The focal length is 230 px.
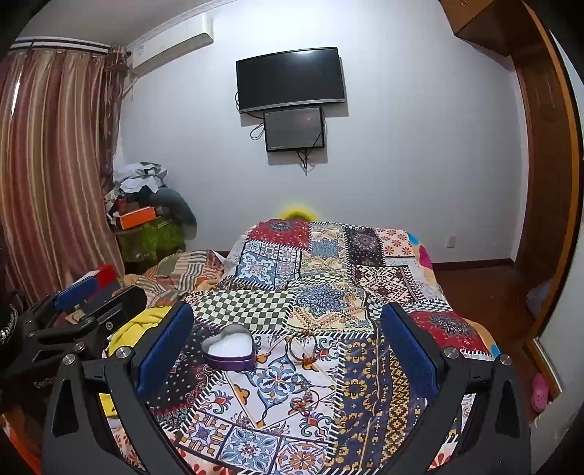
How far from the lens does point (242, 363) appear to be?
0.332m

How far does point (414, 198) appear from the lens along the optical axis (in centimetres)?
142.8

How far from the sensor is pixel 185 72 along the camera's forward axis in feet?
4.460

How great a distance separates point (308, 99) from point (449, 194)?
123.6cm

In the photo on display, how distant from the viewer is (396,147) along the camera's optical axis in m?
1.326

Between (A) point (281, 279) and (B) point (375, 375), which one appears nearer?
(B) point (375, 375)

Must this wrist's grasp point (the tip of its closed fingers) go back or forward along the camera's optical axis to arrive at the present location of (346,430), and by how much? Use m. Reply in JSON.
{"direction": "forward", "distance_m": 0.084}

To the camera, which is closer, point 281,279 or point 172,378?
point 172,378

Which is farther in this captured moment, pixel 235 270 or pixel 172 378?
pixel 235 270

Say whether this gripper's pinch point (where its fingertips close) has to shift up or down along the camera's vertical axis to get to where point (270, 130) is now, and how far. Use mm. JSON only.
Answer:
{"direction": "up", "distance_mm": 783}

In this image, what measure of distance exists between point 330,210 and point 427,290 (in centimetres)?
107.8

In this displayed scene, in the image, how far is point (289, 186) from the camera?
1587 millimetres

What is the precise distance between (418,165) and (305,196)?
0.869 m

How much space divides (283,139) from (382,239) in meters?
0.952

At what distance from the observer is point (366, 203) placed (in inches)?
59.92

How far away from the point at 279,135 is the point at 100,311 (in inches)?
59.02

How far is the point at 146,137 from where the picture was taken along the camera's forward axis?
63.66 inches

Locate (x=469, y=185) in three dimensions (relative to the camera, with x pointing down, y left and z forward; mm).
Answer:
(-439, -1438, 1271)

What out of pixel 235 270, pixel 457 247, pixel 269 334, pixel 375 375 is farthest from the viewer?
pixel 457 247

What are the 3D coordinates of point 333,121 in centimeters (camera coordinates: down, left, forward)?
(-81.6, -32.7, 135.0)

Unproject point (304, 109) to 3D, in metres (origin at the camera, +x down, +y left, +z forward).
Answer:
(-0.862, -0.129, 1.293)

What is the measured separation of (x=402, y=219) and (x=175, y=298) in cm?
154.1

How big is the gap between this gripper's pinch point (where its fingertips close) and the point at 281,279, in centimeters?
61.7

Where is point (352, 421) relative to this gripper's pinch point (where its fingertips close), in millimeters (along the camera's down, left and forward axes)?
(212, -92, 100)

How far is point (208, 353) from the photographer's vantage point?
334 millimetres

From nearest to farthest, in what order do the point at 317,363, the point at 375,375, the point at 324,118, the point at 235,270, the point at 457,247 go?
the point at 375,375
the point at 317,363
the point at 235,270
the point at 324,118
the point at 457,247

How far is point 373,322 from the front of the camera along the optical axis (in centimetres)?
41.6
